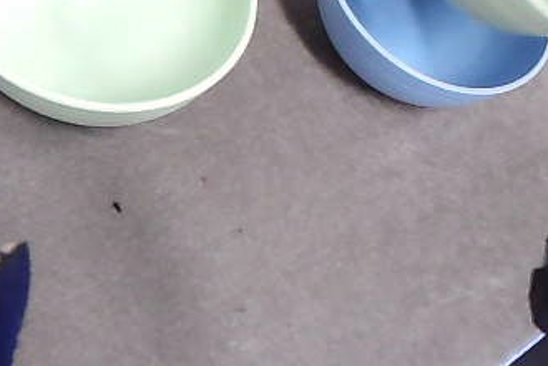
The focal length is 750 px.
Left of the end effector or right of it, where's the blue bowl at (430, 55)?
right

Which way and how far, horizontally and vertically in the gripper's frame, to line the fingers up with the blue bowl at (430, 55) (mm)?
84 to the right / 49 down

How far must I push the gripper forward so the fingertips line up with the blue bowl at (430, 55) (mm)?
306

